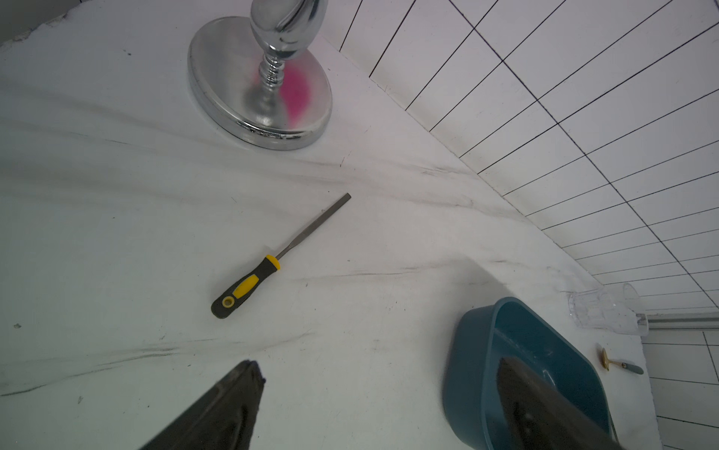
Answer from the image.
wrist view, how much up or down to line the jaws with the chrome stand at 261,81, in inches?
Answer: 3.7 up
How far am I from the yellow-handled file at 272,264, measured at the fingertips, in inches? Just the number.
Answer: 6.3
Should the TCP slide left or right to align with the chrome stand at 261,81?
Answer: left
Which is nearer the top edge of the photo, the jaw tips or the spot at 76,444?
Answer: the jaw tips
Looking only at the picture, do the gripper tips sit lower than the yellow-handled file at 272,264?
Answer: yes
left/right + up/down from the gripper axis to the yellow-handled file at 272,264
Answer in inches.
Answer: 3.4 left and 1.7 down
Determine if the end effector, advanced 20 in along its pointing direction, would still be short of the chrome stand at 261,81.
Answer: no
